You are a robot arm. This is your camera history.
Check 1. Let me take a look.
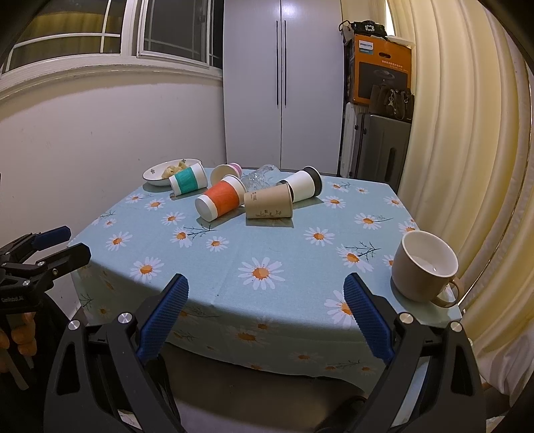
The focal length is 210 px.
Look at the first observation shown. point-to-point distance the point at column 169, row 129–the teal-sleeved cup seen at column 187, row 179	77.4 cm
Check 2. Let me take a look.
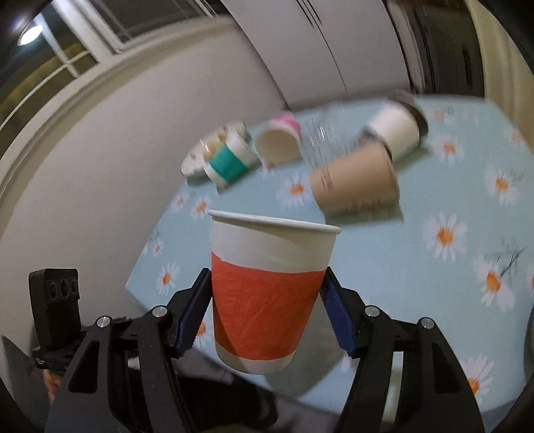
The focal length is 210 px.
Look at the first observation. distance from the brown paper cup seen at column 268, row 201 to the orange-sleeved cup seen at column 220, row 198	9.4 cm
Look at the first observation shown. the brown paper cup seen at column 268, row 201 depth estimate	37.8 cm
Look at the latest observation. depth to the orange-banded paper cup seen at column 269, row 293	8.8 cm
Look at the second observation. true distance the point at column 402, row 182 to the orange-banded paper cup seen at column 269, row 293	22.1 cm
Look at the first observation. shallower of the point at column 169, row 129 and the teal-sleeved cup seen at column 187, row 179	the teal-sleeved cup seen at column 187, row 179
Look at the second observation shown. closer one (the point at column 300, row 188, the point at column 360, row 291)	the point at column 360, row 291
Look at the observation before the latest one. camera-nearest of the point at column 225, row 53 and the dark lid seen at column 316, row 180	the dark lid seen at column 316, row 180
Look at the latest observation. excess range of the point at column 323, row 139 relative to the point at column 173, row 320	16.8 cm
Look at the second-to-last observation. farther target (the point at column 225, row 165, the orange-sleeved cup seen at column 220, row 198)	the point at column 225, row 165
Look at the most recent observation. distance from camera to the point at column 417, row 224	17.2 cm
